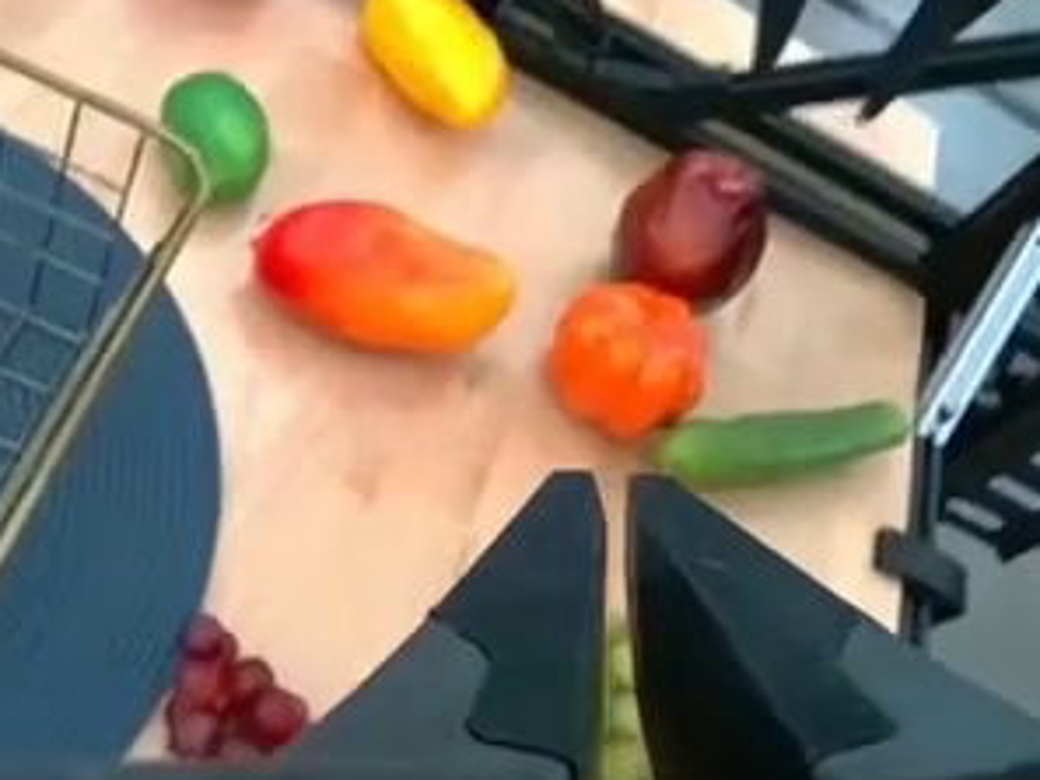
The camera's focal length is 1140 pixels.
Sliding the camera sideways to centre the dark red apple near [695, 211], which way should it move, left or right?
Right
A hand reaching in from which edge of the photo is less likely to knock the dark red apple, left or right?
Left
